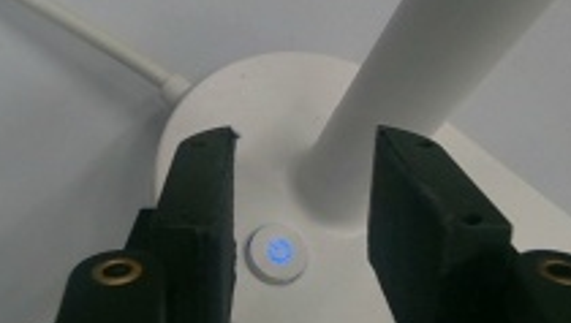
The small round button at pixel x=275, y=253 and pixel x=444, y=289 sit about 3.1 inches from each other.
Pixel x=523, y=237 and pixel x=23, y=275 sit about 5.7 inches from each other.
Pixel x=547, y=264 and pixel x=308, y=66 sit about 5.0 inches from each other.
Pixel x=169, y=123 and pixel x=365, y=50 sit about 4.3 inches from each other.
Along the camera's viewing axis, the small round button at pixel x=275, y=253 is 6.0 inches out.
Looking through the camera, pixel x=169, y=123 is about 6.5 inches away.
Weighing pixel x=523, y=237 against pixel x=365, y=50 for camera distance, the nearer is pixel x=523, y=237.
